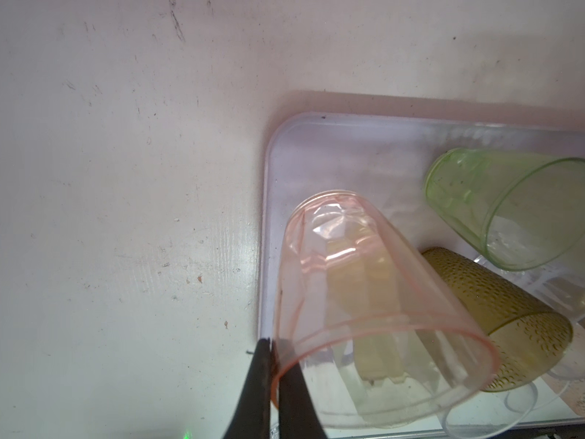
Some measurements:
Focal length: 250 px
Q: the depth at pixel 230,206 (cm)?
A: 21.3 cm or so.
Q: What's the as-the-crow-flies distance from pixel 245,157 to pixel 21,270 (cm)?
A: About 23.2 cm, straight-line.
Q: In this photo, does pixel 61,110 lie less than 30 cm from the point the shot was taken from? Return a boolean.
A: True
